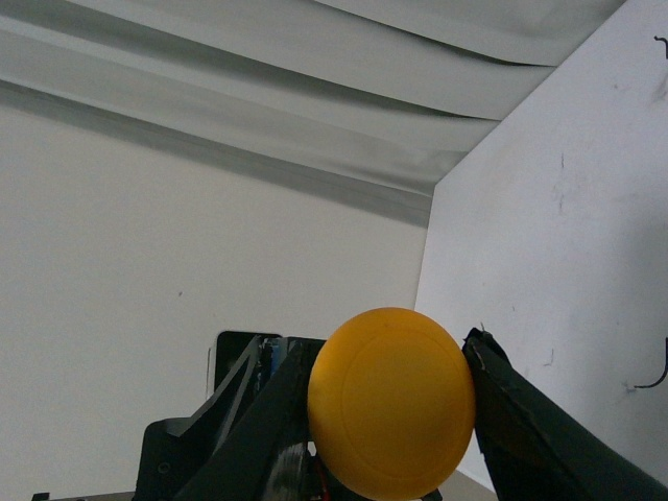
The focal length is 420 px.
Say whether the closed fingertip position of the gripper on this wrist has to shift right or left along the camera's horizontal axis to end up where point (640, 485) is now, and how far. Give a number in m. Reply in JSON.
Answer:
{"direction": "right", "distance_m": 0.035}

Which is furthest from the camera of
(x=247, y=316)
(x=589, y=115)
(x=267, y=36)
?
(x=247, y=316)

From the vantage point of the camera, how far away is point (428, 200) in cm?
85.9

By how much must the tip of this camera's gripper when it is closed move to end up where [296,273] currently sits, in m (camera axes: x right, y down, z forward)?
(-0.079, 0.012, 0.676)

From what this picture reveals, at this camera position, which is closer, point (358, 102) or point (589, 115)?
point (589, 115)

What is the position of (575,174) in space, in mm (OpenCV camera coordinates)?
(244, -82, 419)

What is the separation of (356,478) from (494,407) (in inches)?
1.21

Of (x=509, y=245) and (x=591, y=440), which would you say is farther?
(x=509, y=245)

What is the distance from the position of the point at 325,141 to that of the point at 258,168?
0.153 metres

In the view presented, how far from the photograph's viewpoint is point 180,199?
0.764 m

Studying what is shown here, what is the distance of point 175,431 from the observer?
178 mm

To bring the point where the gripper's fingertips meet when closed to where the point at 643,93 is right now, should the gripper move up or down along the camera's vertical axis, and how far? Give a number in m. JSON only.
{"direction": "up", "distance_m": 0.162}

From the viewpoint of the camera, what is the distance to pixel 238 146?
799 millimetres

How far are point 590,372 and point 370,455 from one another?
33.8 cm

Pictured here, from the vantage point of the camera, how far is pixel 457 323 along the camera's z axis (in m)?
0.608

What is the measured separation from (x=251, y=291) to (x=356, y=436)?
27.31 inches

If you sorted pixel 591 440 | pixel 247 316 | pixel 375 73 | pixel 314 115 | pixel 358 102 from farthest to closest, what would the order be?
pixel 247 316, pixel 314 115, pixel 358 102, pixel 375 73, pixel 591 440

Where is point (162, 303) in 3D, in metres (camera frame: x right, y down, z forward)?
(-0.303, 0.084, 0.726)

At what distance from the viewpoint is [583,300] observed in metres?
0.368

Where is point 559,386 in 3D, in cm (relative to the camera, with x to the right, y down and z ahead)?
(20.3, 11.8, 37.1)

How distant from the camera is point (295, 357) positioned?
9.0cm

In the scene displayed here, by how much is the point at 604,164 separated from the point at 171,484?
0.421 meters

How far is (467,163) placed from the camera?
2.329 feet

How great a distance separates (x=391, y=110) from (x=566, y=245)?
321mm

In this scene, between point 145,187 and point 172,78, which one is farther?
point 145,187

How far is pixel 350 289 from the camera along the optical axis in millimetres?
789

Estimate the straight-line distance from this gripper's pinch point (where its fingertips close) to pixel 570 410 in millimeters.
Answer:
337
